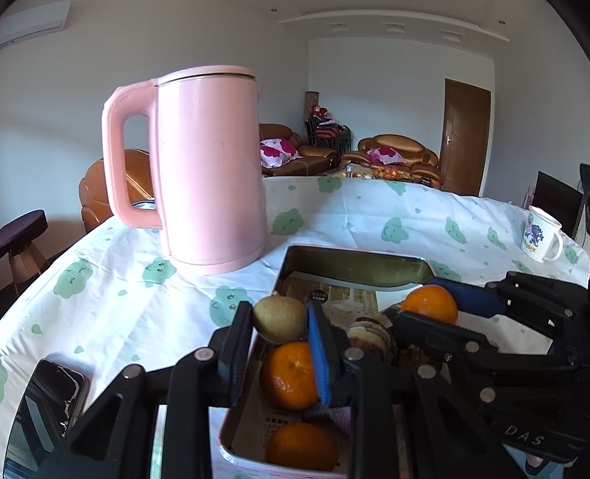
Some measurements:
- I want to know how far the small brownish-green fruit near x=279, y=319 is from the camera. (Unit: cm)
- The small brownish-green fruit near x=279, y=319 sits about 10.4 cm away.
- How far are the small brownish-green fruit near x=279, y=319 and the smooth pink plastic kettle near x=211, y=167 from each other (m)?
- Close to 0.177 m.
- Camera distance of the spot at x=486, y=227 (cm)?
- 39.8 cm, roughly.
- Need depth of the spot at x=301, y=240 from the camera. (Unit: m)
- About 0.336 m from the camera.
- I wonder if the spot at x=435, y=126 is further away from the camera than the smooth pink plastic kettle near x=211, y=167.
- Yes
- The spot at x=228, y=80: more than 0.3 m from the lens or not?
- No
